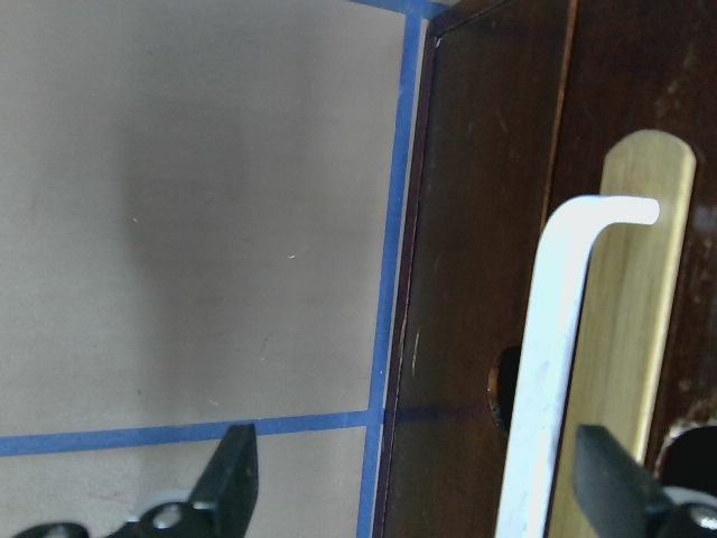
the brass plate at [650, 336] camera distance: 15.6 cm.
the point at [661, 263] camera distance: 15.4 cm.
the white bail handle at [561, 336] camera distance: 15.7 cm.
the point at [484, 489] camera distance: 23.7 cm.
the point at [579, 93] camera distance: 19.0 cm.
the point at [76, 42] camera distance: 23.7 cm.
